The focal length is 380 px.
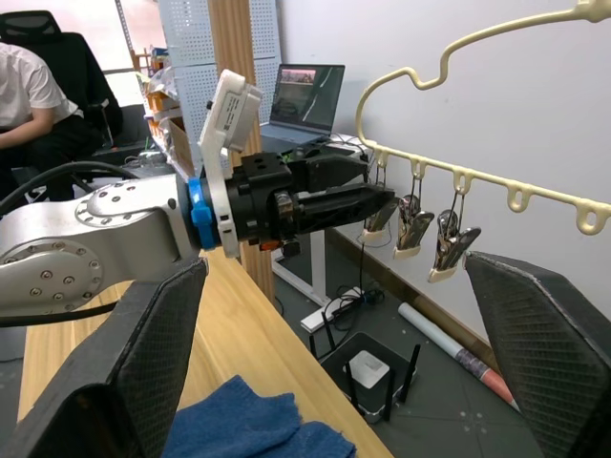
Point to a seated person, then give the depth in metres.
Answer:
[28,94], 1.766 metres

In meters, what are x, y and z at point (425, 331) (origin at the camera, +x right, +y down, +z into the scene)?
(0.411, 0.362, 1.284)

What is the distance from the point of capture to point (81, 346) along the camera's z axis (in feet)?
0.209

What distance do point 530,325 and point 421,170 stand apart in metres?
0.182

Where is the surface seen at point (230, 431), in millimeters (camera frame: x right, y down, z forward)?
(-71, 194, 350)

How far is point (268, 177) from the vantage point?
0.782 ft

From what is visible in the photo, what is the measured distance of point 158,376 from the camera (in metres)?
0.072

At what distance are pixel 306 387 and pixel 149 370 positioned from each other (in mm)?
362

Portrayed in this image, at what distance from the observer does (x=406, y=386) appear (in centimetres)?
105.5

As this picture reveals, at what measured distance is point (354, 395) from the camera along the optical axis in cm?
103.3

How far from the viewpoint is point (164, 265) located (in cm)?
24.0

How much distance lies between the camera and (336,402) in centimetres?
38.2

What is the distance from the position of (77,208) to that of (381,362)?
1.099m

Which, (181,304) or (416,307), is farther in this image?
(416,307)

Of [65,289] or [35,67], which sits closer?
[65,289]

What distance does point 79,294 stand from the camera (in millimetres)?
217

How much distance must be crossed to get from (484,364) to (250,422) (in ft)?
3.258
